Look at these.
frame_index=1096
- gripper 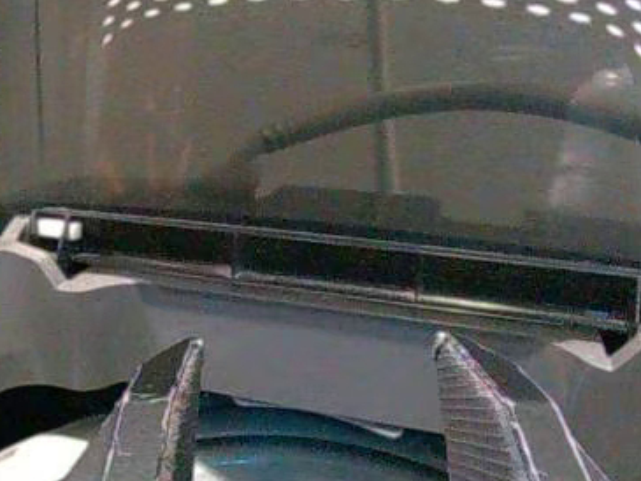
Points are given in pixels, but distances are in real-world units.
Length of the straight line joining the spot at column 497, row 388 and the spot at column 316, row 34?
29.5 cm
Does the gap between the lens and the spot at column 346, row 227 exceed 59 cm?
no
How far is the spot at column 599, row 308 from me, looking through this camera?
34.1 cm
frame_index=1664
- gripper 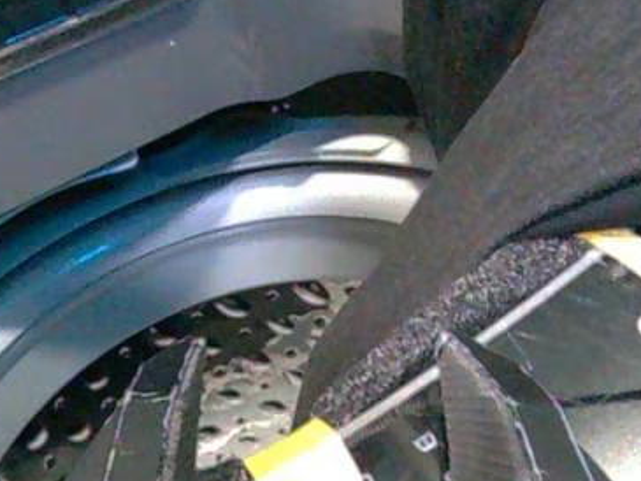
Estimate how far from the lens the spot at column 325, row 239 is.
46.1 cm
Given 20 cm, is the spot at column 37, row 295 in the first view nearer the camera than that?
no
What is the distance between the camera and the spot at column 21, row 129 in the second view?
34.4 cm
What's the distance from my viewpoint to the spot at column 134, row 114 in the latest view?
37.3 cm
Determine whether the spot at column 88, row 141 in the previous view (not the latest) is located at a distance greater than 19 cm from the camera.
yes
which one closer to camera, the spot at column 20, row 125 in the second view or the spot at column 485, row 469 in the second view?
the spot at column 485, row 469 in the second view
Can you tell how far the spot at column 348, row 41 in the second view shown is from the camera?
38.9 cm
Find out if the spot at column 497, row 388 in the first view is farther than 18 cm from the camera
no
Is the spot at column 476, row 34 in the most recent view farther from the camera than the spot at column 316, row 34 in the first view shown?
no
